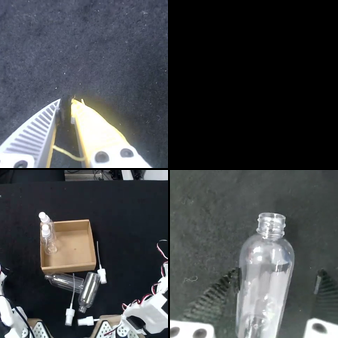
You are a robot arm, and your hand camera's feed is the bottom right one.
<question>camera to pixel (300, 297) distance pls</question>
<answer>16.8 cm</answer>
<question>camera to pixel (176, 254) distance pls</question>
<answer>14.9 cm</answer>
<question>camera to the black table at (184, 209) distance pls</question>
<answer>13.2 cm</answer>
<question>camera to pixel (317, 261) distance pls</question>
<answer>15.1 cm</answer>
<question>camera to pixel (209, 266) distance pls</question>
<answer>15.4 cm</answer>
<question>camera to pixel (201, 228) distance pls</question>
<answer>13.9 cm</answer>
